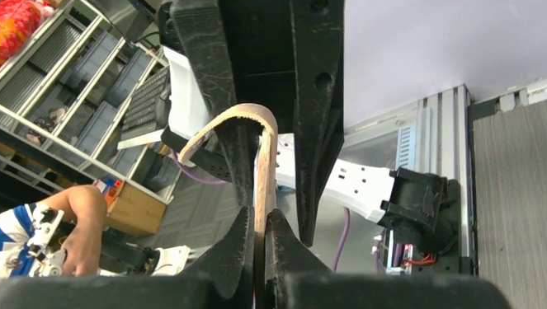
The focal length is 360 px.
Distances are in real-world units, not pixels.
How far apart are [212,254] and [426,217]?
40.6 centimetres

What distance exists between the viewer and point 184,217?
128.60 inches

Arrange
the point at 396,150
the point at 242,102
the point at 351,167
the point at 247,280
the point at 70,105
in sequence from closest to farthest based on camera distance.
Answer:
1. the point at 247,280
2. the point at 242,102
3. the point at 351,167
4. the point at 396,150
5. the point at 70,105

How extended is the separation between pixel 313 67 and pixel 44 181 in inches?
176.87

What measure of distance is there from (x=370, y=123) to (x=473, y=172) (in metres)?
0.284

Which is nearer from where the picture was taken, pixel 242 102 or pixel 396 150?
pixel 242 102

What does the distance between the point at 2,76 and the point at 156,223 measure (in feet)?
6.273

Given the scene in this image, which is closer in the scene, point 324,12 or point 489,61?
point 324,12

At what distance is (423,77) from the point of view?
0.693 m

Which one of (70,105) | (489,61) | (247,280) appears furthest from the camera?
(70,105)

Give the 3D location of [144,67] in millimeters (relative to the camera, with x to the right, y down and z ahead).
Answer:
(-1481, -1005, 4117)

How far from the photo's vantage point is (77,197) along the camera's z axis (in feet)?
3.388

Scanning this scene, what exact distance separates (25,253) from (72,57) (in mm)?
3355

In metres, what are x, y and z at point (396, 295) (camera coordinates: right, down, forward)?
(0.011, 0.013, 0.032)

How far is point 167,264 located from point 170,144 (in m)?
0.633

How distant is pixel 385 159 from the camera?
71.6 cm

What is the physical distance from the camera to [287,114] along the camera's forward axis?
205mm

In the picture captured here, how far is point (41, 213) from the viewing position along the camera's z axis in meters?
0.896

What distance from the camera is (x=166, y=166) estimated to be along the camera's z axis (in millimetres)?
3858

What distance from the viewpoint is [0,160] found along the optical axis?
372.1 centimetres

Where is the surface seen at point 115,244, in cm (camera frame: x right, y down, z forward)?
(-46.1, 26.3, 102.3)

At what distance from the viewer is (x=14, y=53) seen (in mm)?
3174

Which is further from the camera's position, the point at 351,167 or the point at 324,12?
the point at 351,167
